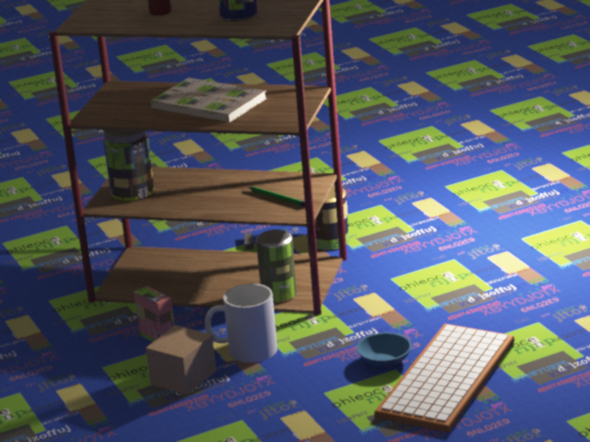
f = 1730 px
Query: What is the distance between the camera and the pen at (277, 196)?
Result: ~3.14 metres
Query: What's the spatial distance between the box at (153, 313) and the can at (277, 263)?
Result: ~0.25 metres
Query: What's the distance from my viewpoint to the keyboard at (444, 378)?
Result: ~2.86 metres
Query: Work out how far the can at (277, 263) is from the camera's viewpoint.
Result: ~3.12 metres
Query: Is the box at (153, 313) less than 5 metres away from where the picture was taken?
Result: yes
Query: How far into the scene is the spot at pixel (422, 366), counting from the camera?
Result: ~2.90 metres
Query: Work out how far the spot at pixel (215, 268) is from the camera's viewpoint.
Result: ~3.30 metres
